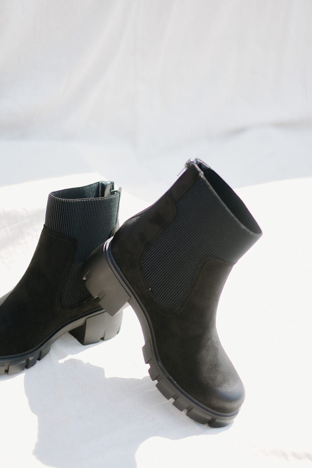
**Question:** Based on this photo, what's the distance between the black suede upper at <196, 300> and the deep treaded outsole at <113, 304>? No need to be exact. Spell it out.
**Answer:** One hundred three millimetres.

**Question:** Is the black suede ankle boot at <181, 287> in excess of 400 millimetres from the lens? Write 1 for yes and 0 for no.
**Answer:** 1

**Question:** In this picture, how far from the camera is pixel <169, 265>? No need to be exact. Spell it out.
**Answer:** Eight hundred twenty-one millimetres.

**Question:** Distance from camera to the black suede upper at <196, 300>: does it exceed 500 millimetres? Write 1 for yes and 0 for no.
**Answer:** 1

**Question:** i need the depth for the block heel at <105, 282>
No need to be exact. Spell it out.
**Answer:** Eight hundred forty-five millimetres.

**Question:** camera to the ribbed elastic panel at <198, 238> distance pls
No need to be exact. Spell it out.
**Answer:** Eight hundred one millimetres.

